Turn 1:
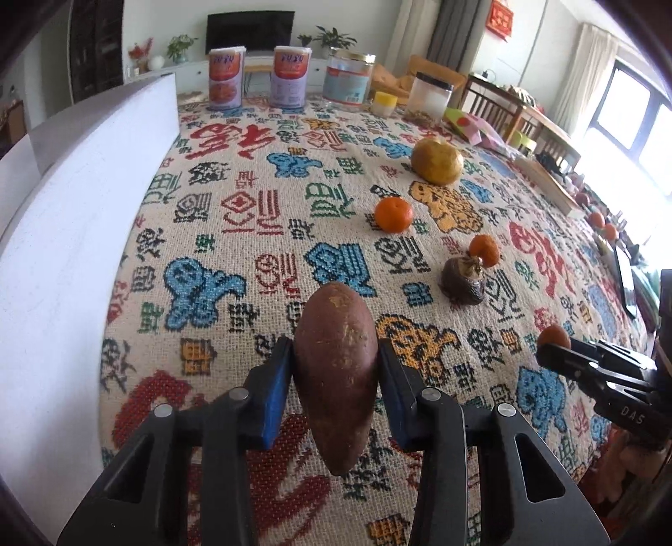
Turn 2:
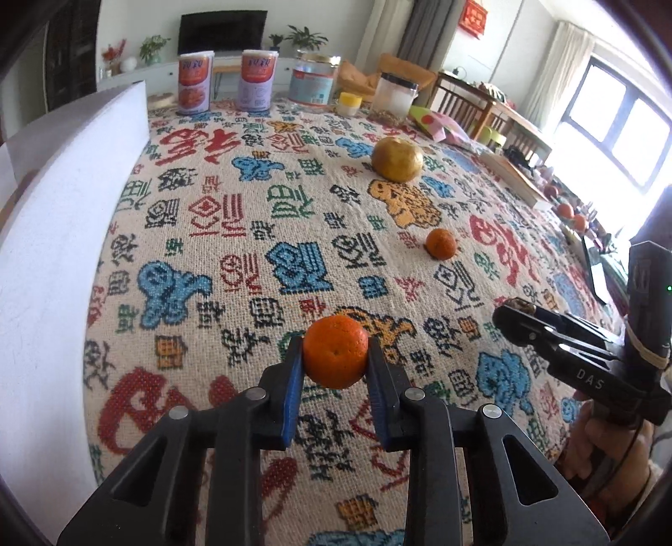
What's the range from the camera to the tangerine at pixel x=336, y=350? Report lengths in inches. 4.1 inches.
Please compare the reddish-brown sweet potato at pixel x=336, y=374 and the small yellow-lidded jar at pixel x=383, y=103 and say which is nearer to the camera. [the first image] The reddish-brown sweet potato.
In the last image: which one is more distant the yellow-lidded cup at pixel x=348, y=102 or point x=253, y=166 The yellow-lidded cup at pixel x=348, y=102.
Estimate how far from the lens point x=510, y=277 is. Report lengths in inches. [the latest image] 10.3 inches.
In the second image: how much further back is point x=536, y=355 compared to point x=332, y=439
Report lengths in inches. 2.8 inches.
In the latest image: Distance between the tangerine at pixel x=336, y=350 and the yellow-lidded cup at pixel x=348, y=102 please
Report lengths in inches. 20.0 inches.
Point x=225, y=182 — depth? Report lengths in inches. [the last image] 9.5 inches.
